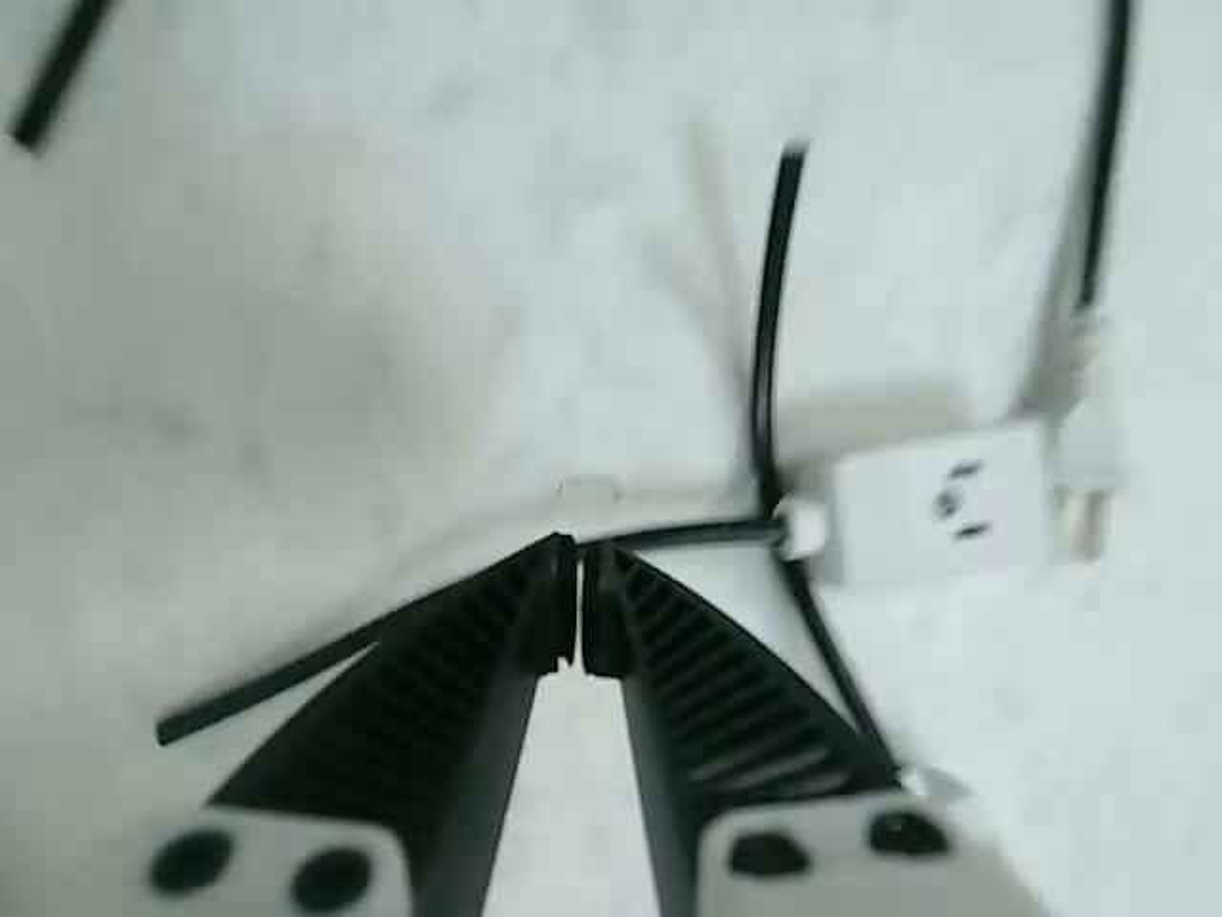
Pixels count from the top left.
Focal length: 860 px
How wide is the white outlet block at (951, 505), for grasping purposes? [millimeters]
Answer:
about 28 millimeters
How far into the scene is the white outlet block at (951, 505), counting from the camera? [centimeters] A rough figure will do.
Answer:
about 18 centimeters
